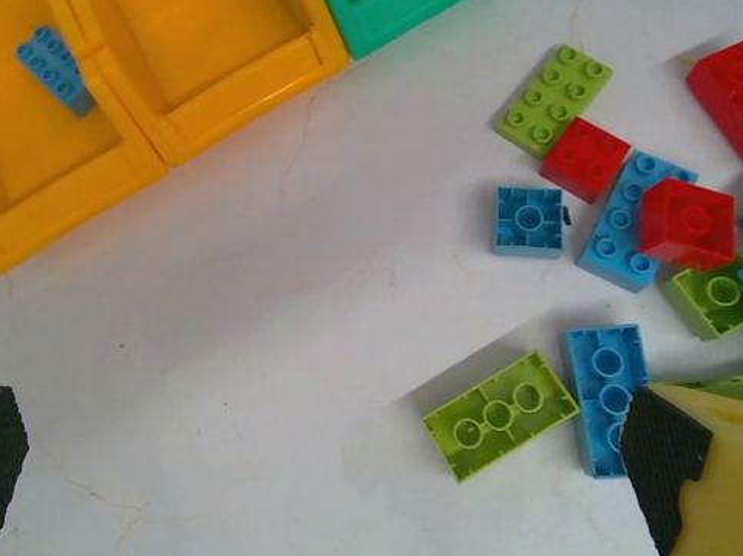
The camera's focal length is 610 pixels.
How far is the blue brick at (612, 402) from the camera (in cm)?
26.0
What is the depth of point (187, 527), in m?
0.305
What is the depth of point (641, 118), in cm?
32.8
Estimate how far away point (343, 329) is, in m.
0.323
